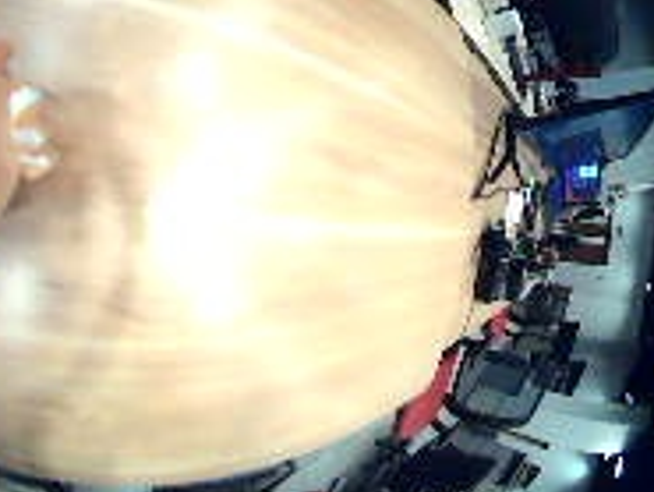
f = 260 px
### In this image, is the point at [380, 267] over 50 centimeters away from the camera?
No

